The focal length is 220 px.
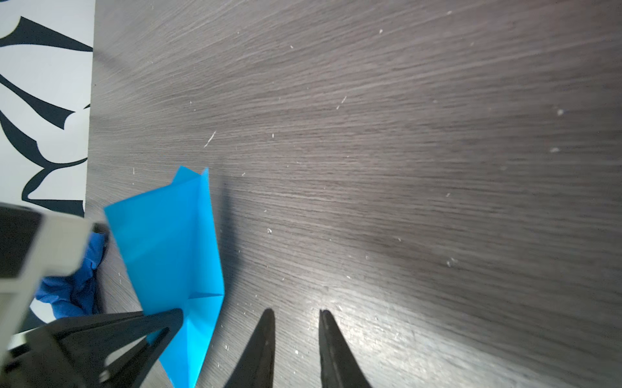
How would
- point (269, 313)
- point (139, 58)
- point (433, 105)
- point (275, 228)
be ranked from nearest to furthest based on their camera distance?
point (269, 313), point (433, 105), point (275, 228), point (139, 58)

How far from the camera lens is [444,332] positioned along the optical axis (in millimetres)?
108

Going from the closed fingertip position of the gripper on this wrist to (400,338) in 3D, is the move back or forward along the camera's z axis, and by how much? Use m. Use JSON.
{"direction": "forward", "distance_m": 0.024}

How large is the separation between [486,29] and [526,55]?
2.1 cm

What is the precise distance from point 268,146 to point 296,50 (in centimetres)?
7.0

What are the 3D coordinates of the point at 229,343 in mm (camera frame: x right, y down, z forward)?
(-62, 124, 195)

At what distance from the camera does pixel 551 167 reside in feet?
0.293

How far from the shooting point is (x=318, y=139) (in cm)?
15.0

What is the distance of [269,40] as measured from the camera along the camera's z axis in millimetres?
177

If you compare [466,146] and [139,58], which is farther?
[139,58]

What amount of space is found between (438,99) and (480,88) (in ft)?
0.055

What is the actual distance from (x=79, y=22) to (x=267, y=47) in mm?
582

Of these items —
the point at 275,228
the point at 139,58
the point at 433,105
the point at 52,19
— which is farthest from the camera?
the point at 52,19

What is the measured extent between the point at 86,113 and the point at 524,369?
0.746m

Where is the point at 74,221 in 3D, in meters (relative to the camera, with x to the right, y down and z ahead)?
(-0.126, 0.014, 0.122)

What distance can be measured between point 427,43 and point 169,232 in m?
0.208

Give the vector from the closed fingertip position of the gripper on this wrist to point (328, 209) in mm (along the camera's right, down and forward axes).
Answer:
(21, -42, 50)

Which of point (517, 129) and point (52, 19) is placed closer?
point (517, 129)

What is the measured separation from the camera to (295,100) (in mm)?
161

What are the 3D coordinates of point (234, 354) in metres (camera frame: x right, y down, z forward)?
(-0.056, 0.132, 0.192)

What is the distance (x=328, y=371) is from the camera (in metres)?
0.065

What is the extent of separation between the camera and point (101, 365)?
5.14 inches

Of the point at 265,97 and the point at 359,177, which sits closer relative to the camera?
the point at 359,177

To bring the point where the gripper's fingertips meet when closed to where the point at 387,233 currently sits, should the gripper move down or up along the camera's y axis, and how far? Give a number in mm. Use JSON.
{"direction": "up", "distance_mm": 30}

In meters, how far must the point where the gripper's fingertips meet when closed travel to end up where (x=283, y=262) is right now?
0.071

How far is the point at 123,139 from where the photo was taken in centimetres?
34.5

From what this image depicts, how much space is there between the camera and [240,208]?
192 millimetres
